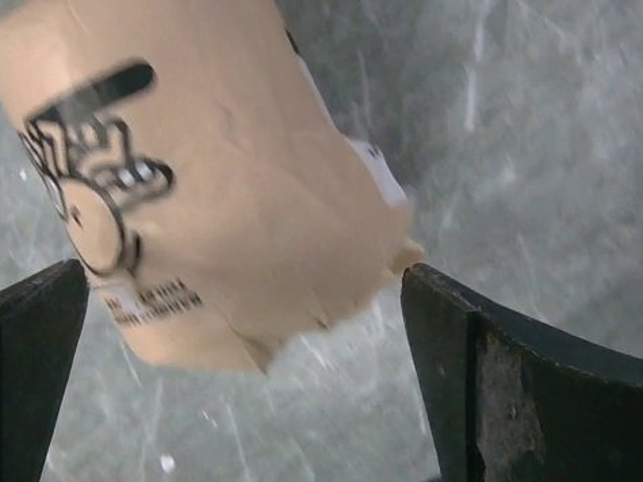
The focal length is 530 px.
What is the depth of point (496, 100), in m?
0.222
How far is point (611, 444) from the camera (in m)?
0.064
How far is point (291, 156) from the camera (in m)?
0.159
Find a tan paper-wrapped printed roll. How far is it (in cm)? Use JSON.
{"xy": [234, 228], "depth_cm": 15.3}
